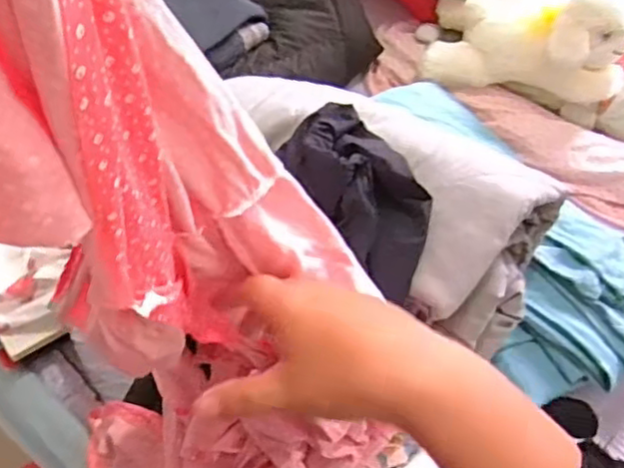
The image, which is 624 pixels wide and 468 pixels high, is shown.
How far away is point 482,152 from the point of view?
2.270ft

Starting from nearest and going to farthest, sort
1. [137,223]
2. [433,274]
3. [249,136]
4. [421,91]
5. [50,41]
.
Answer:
[50,41]
[137,223]
[249,136]
[433,274]
[421,91]

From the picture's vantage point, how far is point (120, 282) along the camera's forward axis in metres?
0.286

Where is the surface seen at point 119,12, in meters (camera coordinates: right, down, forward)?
(-0.064, -0.074, 0.219)

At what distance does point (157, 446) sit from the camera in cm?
63.9

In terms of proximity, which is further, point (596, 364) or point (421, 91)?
point (421, 91)

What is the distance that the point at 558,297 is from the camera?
0.714 m

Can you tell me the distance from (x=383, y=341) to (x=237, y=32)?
2.387 ft

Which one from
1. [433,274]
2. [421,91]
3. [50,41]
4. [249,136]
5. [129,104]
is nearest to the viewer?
[50,41]

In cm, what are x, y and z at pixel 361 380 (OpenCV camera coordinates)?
(2.4, 7.2, 31.6)

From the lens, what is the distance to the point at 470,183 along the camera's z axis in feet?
2.018

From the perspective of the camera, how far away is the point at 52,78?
0.658ft

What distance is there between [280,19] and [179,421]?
60.2 cm

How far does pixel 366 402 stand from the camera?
0.315 metres

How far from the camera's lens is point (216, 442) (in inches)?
23.97

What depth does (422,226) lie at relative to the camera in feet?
1.980

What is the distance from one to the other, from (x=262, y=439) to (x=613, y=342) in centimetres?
39.0

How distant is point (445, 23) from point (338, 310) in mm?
810

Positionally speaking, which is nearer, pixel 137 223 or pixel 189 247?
pixel 137 223

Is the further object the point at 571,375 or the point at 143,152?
the point at 571,375

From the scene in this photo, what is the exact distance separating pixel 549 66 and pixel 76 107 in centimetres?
85.5

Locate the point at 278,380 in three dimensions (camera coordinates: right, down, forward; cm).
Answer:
(-1.8, 7.7, 34.1)

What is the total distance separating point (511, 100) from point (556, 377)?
47.0 cm
